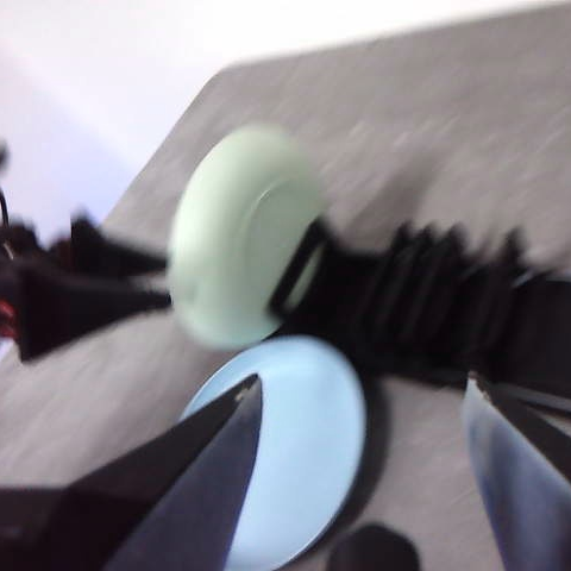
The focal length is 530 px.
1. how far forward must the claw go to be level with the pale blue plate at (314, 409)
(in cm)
29 centimetres.
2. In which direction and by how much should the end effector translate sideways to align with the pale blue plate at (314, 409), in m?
0.04 metres left.
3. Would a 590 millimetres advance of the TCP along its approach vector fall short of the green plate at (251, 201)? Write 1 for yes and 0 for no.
0
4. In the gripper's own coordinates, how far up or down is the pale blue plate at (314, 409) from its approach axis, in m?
0.20 metres down.
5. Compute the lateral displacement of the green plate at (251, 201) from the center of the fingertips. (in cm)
9 centimetres left.
